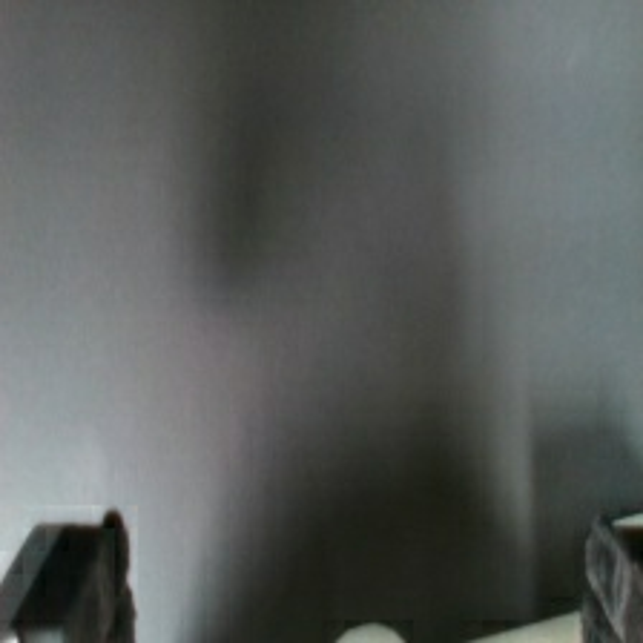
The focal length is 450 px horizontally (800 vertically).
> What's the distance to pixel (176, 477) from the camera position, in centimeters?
Estimated at 11.0 cm.
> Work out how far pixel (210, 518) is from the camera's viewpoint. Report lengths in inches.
It's 4.4 in away.
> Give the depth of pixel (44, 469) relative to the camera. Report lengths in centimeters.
About 10.7 cm.
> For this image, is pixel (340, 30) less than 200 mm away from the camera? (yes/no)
yes
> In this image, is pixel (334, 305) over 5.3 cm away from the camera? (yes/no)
yes
